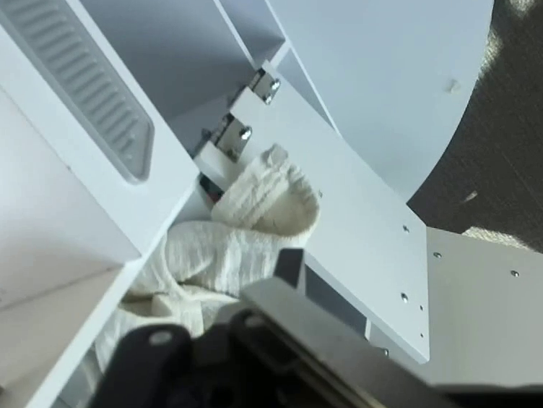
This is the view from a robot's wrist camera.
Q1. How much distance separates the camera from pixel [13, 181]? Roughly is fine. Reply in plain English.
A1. I'd estimate 27 cm.

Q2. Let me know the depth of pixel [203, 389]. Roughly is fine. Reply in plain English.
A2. Pixel [203, 389] sits about 11 cm away.

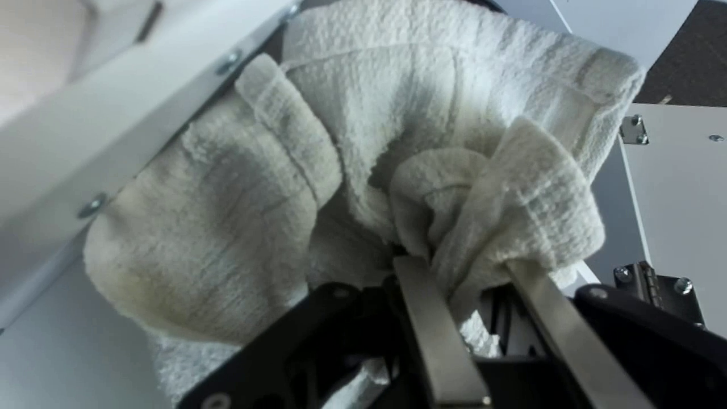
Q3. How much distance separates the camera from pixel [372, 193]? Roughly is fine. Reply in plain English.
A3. I'd estimate 14 cm.

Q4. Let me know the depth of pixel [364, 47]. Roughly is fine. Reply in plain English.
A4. Pixel [364, 47] sits about 13 cm away.

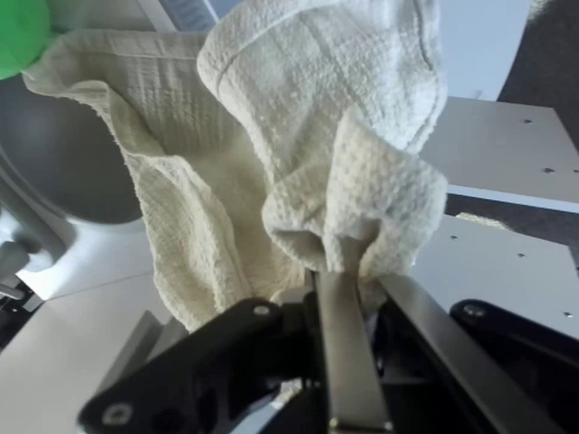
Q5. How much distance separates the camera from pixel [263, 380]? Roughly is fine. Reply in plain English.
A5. I'd estimate 12 cm.

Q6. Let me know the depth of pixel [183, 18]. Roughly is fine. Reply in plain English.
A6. Pixel [183, 18] sits about 25 cm away.

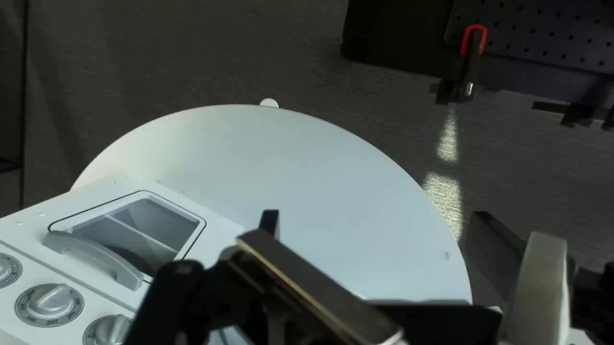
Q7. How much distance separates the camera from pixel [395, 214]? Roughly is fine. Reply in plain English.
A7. I'd estimate 65 cm.

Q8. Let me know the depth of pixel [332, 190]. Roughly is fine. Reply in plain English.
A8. Pixel [332, 190] sits about 66 cm away.

